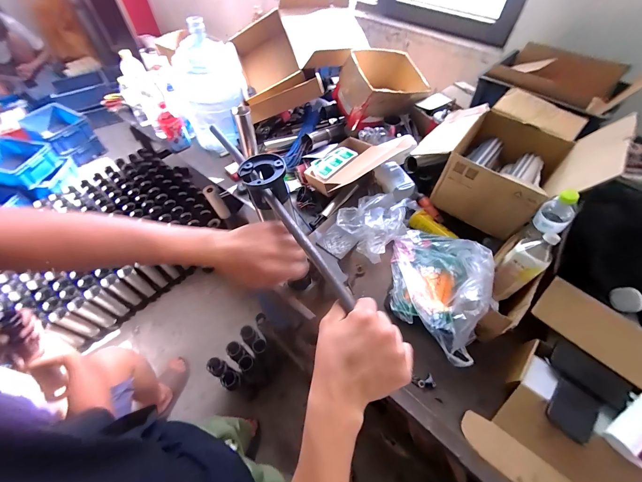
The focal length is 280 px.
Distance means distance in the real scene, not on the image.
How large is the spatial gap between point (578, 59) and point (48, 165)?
2998 millimetres

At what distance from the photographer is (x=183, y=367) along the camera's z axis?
4.576 ft

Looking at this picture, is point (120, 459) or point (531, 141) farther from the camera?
point (531, 141)

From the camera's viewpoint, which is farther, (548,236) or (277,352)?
(277,352)

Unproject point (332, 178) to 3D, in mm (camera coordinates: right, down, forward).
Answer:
(43, -235, 1065)

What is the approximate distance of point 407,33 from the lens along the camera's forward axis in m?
1.462

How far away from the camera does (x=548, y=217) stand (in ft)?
2.211

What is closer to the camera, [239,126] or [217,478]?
[217,478]

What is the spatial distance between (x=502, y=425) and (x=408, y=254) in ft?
1.522

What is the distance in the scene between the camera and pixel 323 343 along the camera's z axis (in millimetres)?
300

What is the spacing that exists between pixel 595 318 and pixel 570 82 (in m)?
0.784

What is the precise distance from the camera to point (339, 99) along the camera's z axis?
1.280 m

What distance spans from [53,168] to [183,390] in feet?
6.244

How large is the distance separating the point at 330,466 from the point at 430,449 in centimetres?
108.0

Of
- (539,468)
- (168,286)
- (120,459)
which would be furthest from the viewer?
(168,286)

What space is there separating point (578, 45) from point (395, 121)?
2.381 feet

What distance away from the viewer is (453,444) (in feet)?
2.070

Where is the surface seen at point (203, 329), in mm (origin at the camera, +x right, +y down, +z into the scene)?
(-633, 473, 1530)

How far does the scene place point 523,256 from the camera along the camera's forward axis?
0.695 metres

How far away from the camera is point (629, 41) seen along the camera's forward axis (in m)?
1.014

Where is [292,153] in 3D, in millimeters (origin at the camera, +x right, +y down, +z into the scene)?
(-124, -379, 1239)

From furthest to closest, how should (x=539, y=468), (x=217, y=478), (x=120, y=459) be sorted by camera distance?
(x=539, y=468)
(x=217, y=478)
(x=120, y=459)

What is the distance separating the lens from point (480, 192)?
2.642 feet
